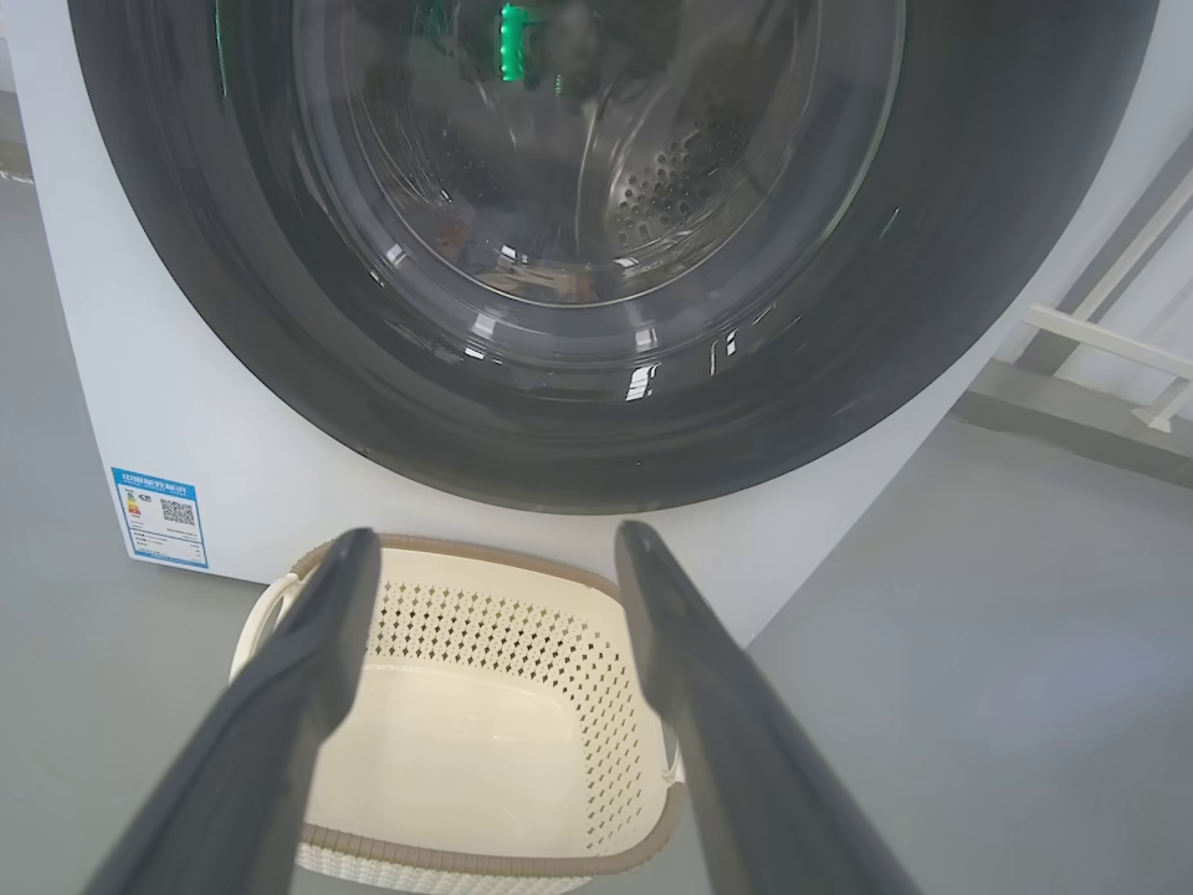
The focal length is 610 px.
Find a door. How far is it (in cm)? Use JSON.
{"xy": [214, 312], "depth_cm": 35.1}
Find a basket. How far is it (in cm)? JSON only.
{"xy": [513, 633], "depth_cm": 53.7}
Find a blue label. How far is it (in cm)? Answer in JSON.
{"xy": [159, 516], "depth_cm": 50.9}
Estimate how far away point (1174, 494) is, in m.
1.296
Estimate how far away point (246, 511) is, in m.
0.498
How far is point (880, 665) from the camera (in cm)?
69.5
